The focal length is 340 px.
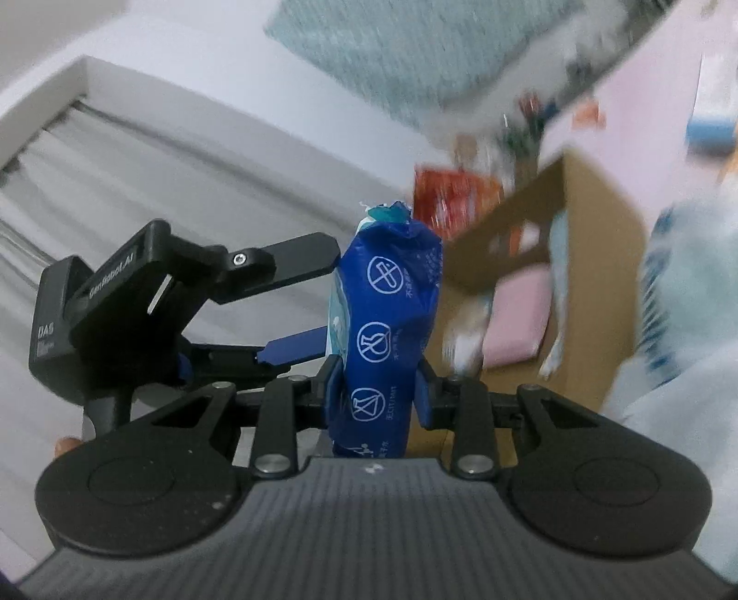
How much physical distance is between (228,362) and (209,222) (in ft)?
4.75

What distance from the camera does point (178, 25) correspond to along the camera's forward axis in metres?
1.37

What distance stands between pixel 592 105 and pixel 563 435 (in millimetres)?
544

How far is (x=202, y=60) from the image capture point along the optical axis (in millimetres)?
1357

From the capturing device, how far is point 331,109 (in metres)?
1.61

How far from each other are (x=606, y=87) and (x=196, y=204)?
1.60 meters

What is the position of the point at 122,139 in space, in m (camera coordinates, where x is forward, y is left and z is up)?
(1.320, 1.337, 0.778)

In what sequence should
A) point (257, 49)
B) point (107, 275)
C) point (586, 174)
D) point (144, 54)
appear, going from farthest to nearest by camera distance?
point (257, 49) → point (144, 54) → point (586, 174) → point (107, 275)

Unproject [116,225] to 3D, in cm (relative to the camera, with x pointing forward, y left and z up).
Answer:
(122.0, 117.9, 28.3)

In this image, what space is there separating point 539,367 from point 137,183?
5.750 ft

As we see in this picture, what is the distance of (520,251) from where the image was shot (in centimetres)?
35.8

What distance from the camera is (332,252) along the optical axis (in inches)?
5.50

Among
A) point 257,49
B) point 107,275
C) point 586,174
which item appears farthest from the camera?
point 257,49

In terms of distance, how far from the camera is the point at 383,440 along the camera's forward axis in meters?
0.12

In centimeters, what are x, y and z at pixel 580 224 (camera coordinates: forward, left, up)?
(19.7, -13.3, 4.2)

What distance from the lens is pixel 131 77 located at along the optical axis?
1.17m

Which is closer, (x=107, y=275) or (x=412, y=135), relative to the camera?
(x=107, y=275)

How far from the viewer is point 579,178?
0.22 meters

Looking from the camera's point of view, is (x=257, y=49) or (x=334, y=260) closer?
(x=334, y=260)

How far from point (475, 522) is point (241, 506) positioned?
3.8 cm

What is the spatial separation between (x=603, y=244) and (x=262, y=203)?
159.7cm

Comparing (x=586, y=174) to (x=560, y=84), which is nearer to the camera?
(x=586, y=174)

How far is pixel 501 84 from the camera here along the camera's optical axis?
4.800ft
